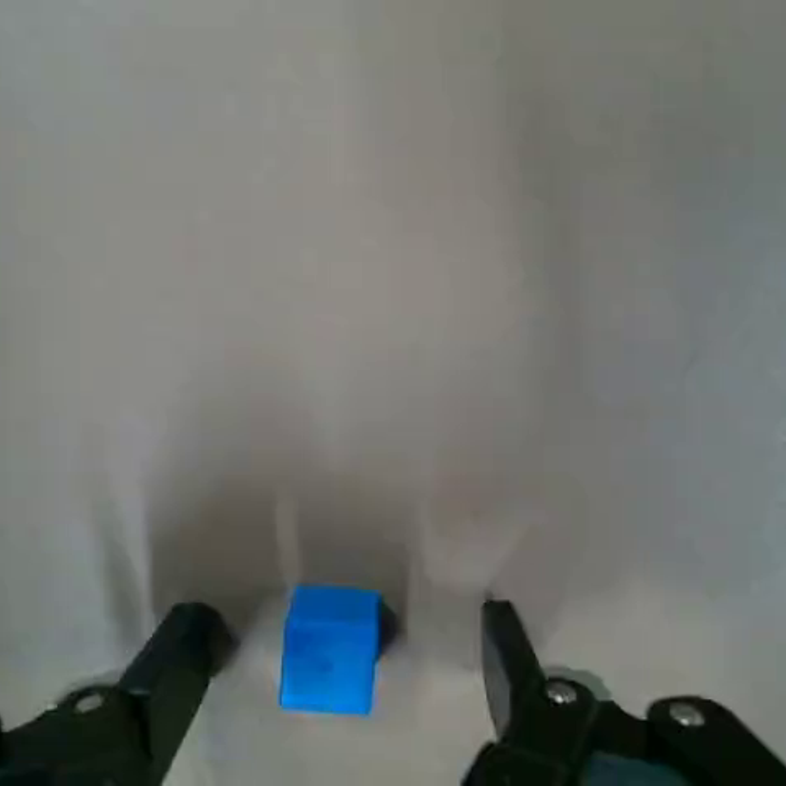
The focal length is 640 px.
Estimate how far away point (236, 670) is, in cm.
15.2
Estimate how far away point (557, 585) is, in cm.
15.5
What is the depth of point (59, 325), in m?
0.143
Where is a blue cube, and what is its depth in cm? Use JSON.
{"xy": [331, 650], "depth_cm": 13.0}
